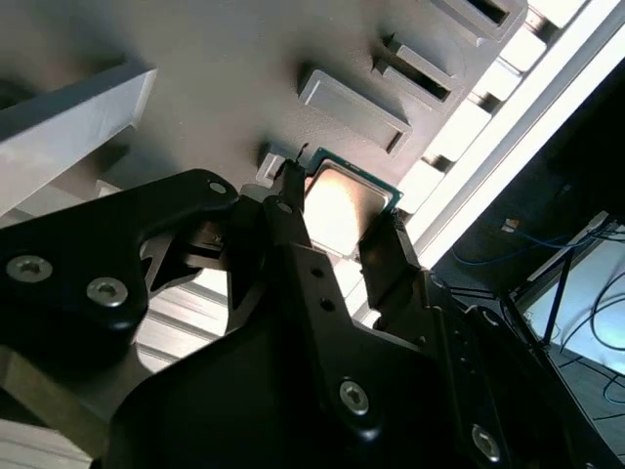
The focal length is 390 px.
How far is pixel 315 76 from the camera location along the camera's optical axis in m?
0.180

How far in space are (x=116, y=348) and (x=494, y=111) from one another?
21.3cm

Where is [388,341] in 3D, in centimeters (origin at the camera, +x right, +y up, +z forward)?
(1.7, -2.4, 8.7)

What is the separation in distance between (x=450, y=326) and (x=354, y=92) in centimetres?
12.7

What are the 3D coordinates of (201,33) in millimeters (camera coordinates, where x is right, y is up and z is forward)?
(-52, 94, 181)

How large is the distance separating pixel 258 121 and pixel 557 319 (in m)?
1.395

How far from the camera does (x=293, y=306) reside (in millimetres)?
78

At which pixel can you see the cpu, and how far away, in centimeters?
(344, 197), 14.4 centimeters

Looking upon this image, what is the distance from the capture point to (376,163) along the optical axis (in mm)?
215

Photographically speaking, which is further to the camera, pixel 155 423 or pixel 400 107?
pixel 400 107

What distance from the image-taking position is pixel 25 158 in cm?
11.6

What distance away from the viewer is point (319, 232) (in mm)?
151

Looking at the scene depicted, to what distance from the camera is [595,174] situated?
1.123m

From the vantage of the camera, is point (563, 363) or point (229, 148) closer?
point (229, 148)

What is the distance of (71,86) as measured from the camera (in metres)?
0.142

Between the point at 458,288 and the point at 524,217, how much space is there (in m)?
0.326

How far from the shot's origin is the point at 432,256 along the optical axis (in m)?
0.257

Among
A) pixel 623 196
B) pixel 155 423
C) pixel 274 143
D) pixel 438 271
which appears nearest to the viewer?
pixel 155 423
